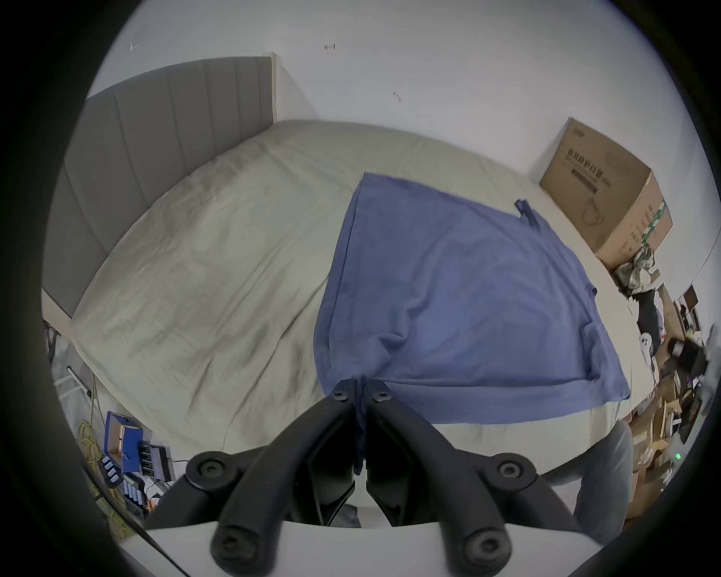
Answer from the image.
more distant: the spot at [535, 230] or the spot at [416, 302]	the spot at [535, 230]
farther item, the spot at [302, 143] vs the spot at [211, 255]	the spot at [302, 143]
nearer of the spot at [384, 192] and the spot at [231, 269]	the spot at [231, 269]
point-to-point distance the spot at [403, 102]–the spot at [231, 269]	103 cm
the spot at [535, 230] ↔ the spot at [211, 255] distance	70 cm
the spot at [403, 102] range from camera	72 cm
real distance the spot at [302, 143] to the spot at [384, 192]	39 cm
